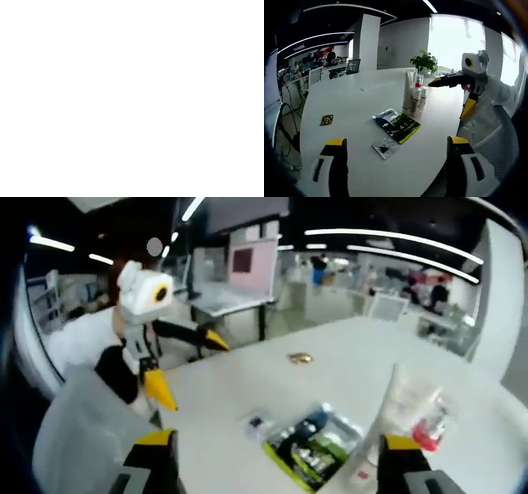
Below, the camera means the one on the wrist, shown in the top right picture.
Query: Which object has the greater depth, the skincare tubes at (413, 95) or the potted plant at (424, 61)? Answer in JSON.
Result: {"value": "potted plant"}
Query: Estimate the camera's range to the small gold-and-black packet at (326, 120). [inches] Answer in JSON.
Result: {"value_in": 10.6}
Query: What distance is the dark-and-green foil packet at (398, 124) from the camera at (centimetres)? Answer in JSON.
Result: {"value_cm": 30.7}
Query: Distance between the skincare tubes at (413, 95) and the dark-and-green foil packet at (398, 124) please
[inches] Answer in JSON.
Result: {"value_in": 4.8}
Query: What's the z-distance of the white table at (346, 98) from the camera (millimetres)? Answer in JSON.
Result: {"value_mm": 443}
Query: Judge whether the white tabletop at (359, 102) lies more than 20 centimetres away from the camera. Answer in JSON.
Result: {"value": true}
